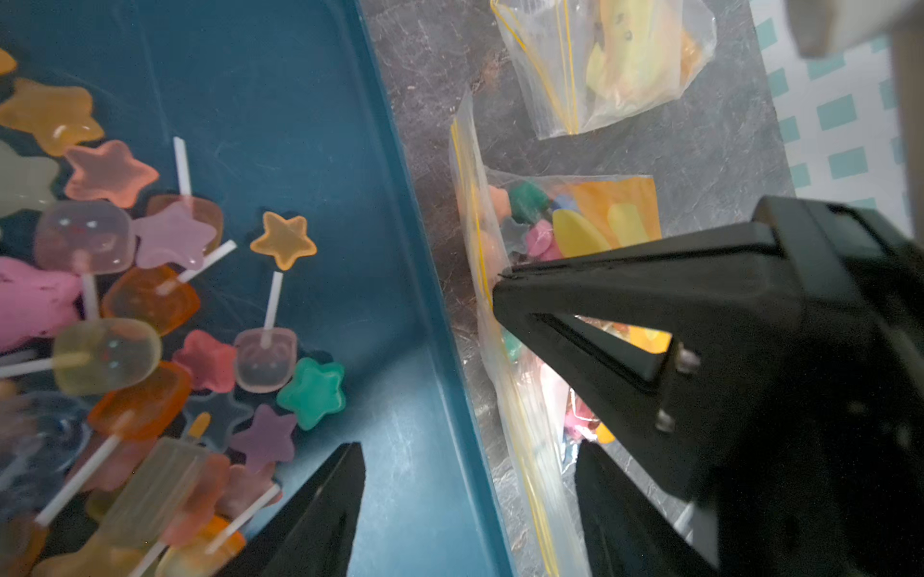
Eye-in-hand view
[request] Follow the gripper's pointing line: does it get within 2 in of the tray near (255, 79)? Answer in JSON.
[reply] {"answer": false}
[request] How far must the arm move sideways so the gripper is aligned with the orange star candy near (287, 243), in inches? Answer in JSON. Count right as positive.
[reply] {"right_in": -3.1}
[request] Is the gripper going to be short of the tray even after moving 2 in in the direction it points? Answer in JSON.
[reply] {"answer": true}
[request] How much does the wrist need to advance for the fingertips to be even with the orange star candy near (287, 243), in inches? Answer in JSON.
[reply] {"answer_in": 2.7}
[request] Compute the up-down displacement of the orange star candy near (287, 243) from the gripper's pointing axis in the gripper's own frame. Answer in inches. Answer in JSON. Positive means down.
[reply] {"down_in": -1.5}
